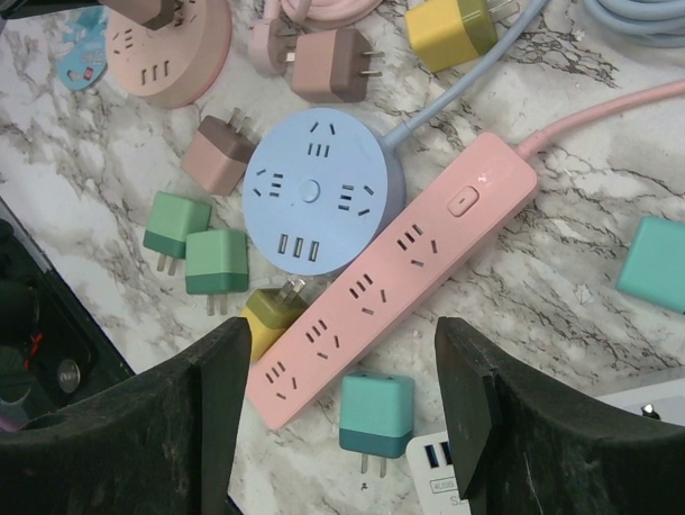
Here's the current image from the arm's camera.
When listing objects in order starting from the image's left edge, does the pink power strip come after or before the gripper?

after

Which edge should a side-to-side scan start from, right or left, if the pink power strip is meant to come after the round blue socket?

left

